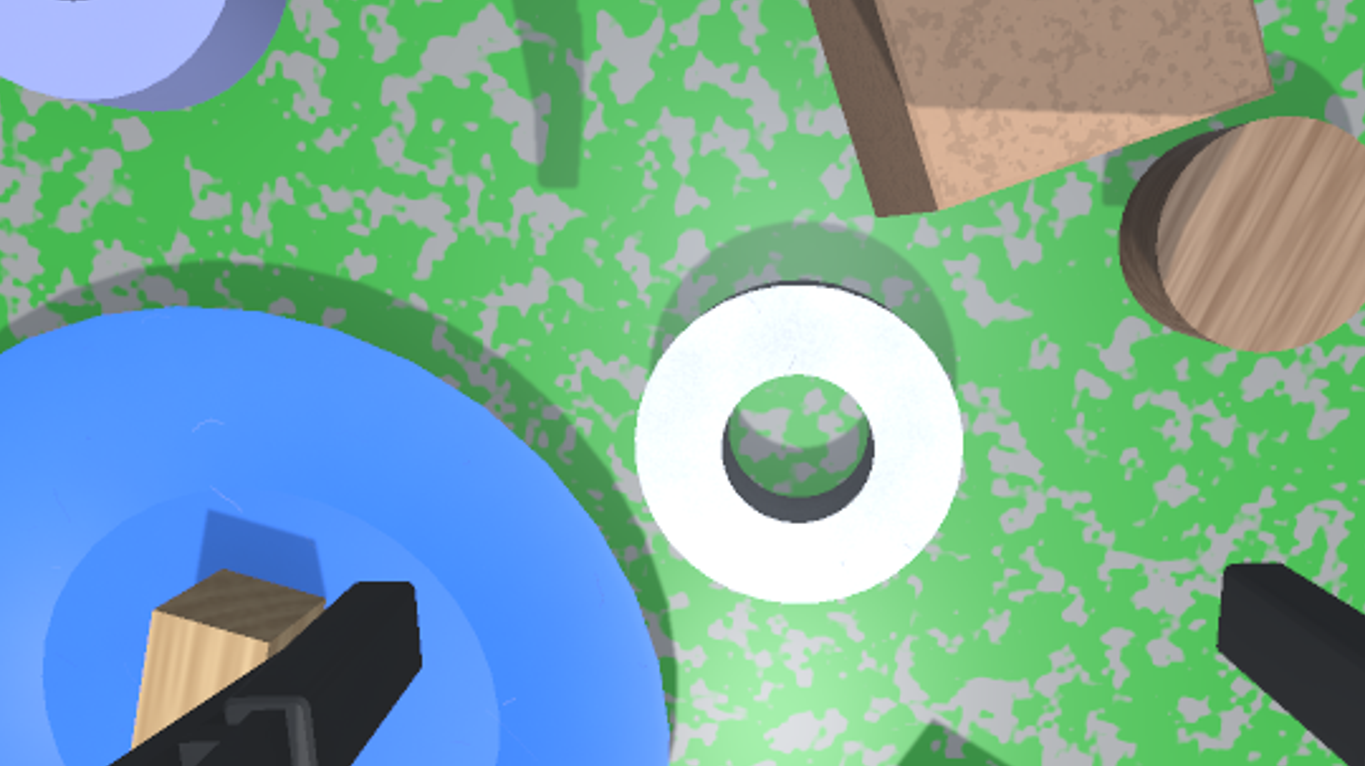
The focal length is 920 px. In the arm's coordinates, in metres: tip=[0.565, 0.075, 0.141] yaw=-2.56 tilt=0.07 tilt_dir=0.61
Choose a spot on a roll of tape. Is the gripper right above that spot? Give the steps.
Roll of tape: pixel (837, 519)
Going straight down, the gripper lands at: (814, 448)
Error right in the image ≈ 0.005 m
Error up in the image ≈ -0.011 m
Image right, in the arm's axes = (cos(yaw), sin(yaw)) = (cos(-2.56), sin(-2.56)) = (-0.836, -0.549)
Image up, in the arm's axes = (-sin(yaw), cos(yaw)) = (0.549, -0.836)
Move = error right × image right + error up × image up = 0.005 × (-0.836, -0.549) + (-0.011) × (0.549, -0.836) = (-0.010, 0.006) m
New position = tip + move = (0.565, 0.075) + (-0.010, 0.006) = (0.555, 0.081) m
Length of the move = √((-0.010)² + 0.006²) = 0.012 m
Lined up (within 0.02 m)? 0.012 < 0.02, so yes
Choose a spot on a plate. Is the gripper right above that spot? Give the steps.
Plate: pixel (312, 499)
Going straight down, the gripper lands at: (814, 448)
Error right in the image ≈ -0.118 m
Error up in the image ≈ -0.011 m
Image right, in the arm's axes = (cos(yaw), sin(yaw)) = (cos(-2.56), sin(-2.56)) = (-0.836, -0.549)
Image up, in the arm's axes = (-sin(yaw), cos(yaw)) = (0.549, -0.836)
Move = error right × image right + error up × image up = -0.118 × (-0.836, -0.549) + (-0.011) × (0.549, -0.836) = (0.093, 0.074) m
New position = tip + move = (0.565, 0.075) + (0.093, 0.074) = (0.658, 0.149) m
Length of the move = √(0.093² + 0.074²) = 0.119 m
Lined up (within 0.02 m)? 0.119 ≥ 0.02, so no
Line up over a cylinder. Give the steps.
Cylinder: pixel (1260, 233)
Going straight down, the gripper lands at: (814, 448)
Error right in the image ≈ 0.085 m
Error up in the image ≈ 0.049 m
Image right, in the arm's axes = (cos(yaw), sin(yaw)) = (cos(-2.56), sin(-2.56)) = (-0.836, -0.549)
Image up, in the arm's axes = (-sin(yaw), cos(yaw)) = (0.549, -0.836)
Move = error right × image right + error up × image up = 0.085 × (-0.836, -0.549) + 0.049 × (0.549, -0.836) = (-0.044, -0.088) m
New position = tip + move = (0.565, 0.075) + (-0.044, -0.088) = (0.521, -0.013) m
Length of the move = √((-0.044)² + (-0.088)²) = 0.098 m
Lined up already (within 0.02 m)? 0.098 ≥ 0.02, so no
